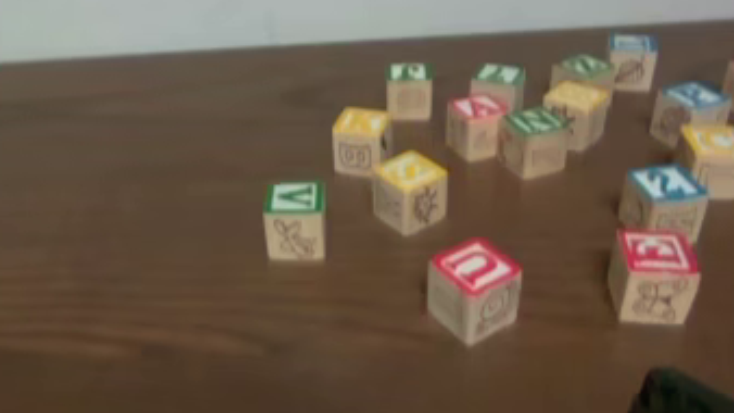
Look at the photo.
Prompt: Find out if pixel (105, 5) is farther than 140 cm from the camera
Response: No

Prompt: In terms of depth, which comes first from the camera: pixel (396, 401) or pixel (418, 27)?
Response: Pixel (396, 401)

Prompt: How far back from the lens is pixel (55, 409) in centimetres?
Response: 29.5 cm

Prompt: How far off is pixel (700, 177) from whoever took this picture in centimetres?
Response: 40.3 cm

Prompt: From the camera, how far is pixel (398, 161) in centimetres?
Response: 39.4 cm

Prompt: Where along the depth axis is pixel (576, 411), counting from the camera in centimetres?
Response: 29.8 cm

